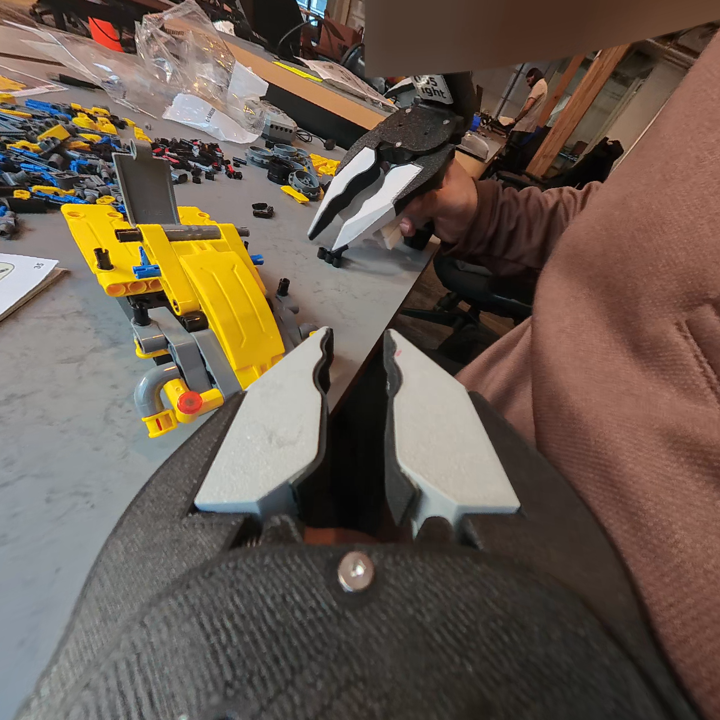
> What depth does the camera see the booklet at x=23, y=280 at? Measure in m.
0.150 m
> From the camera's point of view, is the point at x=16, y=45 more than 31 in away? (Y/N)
N
